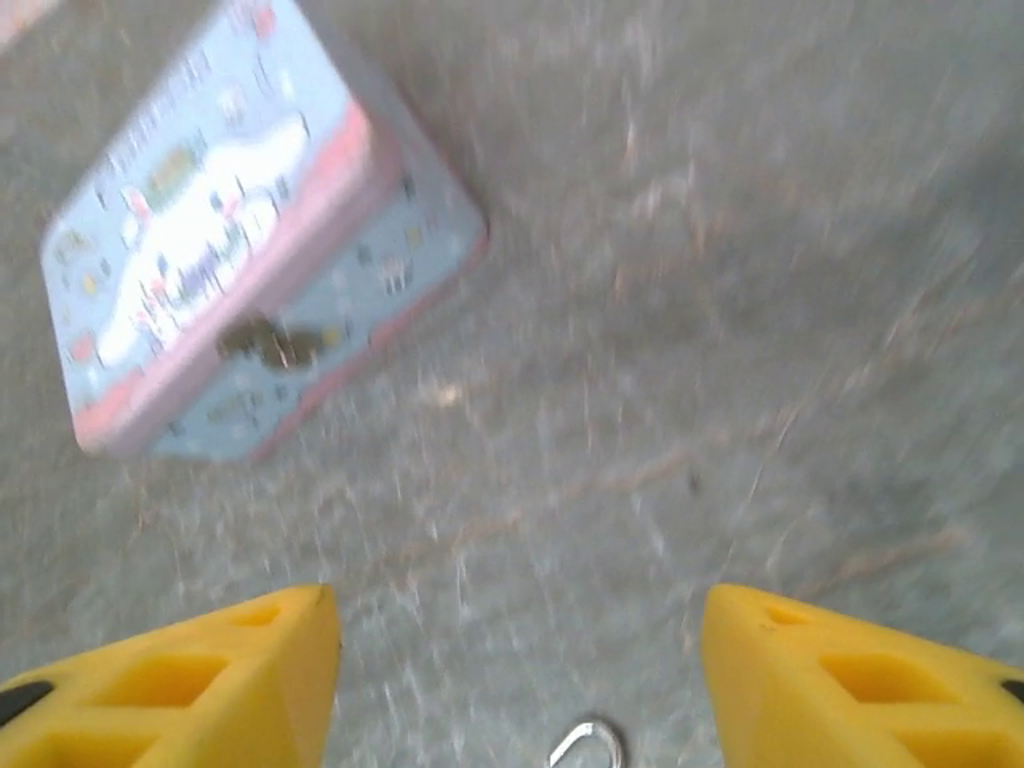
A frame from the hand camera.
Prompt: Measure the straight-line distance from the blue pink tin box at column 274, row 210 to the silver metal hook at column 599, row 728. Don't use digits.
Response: Twenty centimetres

